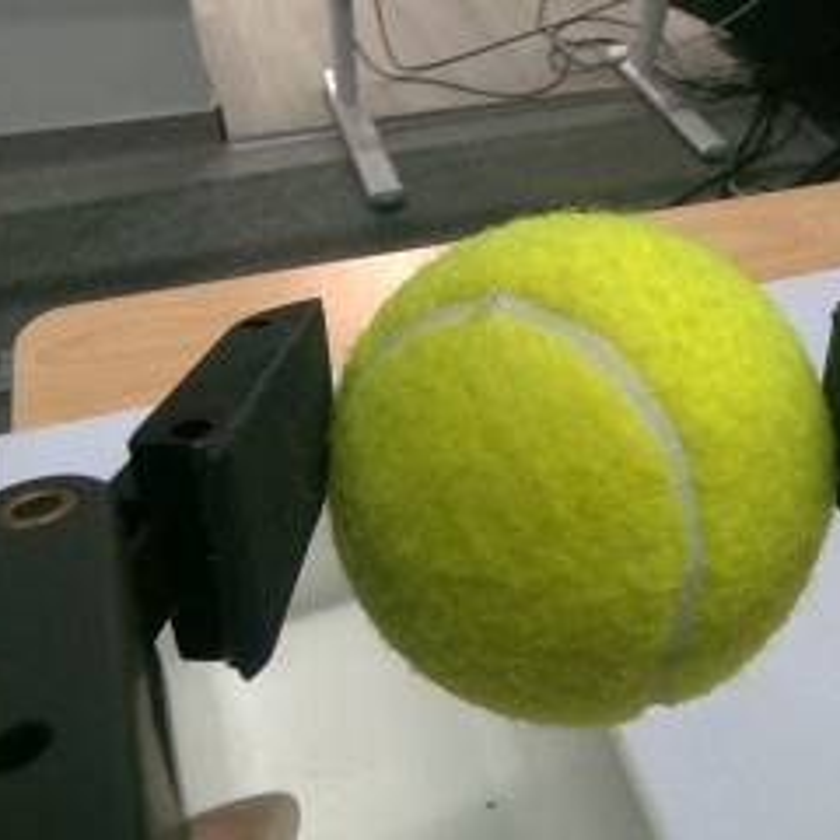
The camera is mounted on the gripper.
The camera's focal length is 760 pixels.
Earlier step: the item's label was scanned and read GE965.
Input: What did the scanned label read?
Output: GE965
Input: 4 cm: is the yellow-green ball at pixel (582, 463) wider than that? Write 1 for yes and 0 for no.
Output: 1
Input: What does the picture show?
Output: A black gripper holds a fuzzy yellow-green tennis ball above a white surface on a wooden-edged table, with table legs and cables in the background.
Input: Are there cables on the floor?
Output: Yes, there are cables on the floor.
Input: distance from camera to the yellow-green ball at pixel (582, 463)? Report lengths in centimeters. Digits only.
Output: 8
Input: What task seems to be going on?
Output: Gripping a tennis ball
